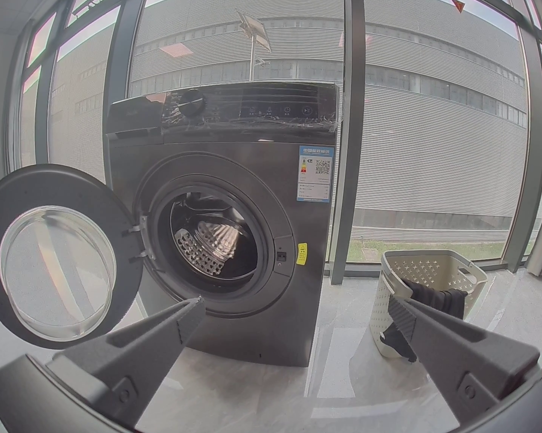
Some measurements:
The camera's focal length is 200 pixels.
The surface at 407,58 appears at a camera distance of 26.7 in.
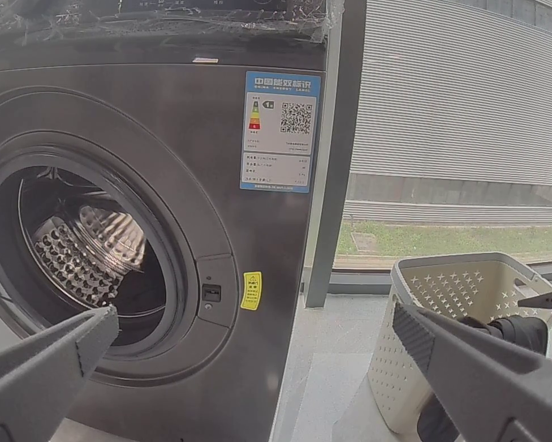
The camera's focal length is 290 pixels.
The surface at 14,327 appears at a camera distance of 15.7 in.
